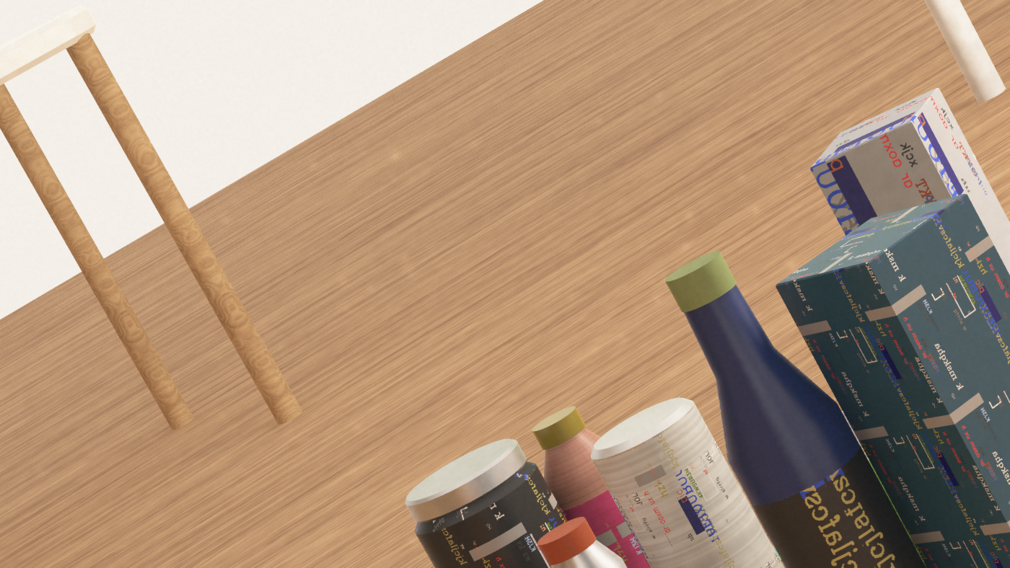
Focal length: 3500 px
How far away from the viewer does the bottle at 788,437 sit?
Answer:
5.5 feet.
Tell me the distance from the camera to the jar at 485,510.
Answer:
6.7 feet.
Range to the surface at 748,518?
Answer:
6.4 feet.
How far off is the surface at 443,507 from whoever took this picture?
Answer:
6.7 feet.
